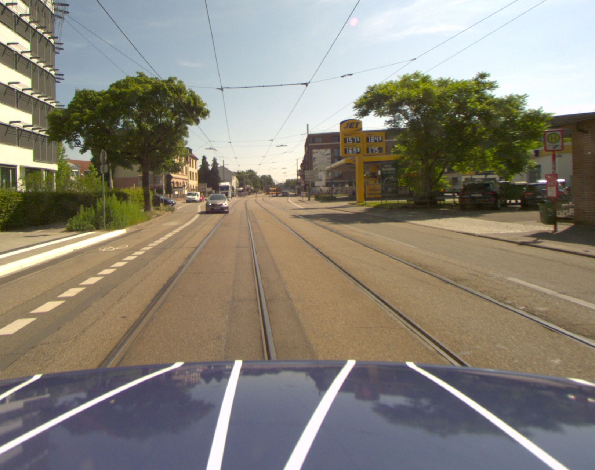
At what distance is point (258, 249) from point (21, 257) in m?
6.46

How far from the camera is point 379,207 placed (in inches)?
1028

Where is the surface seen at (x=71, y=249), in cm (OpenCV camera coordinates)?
(-698, 49, 935)

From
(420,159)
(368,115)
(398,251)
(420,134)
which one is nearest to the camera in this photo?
(398,251)

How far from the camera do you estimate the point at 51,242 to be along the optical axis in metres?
10.3

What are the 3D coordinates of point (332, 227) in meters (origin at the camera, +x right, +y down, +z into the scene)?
(1.37, -0.40, 15.19)

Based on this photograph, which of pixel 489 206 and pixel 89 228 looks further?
pixel 489 206

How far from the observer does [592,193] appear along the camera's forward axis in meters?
12.2

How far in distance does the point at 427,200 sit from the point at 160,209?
20.0 m

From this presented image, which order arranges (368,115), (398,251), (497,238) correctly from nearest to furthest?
(398,251)
(497,238)
(368,115)

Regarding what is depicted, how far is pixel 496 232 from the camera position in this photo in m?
13.3

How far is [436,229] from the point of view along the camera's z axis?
14374 mm

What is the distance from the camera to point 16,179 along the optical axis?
2084 centimetres

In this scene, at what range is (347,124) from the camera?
102ft

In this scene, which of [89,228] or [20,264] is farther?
[89,228]

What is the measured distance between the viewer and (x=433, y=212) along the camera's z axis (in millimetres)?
21507

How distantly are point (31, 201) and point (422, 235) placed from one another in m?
16.9

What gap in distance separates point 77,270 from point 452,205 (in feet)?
72.2

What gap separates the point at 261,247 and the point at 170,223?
993cm

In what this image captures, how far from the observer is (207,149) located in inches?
1829

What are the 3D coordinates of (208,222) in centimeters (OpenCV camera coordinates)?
(-489, -65, 1740)

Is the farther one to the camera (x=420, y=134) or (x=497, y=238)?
(x=420, y=134)

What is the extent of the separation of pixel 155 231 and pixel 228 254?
7.01 meters
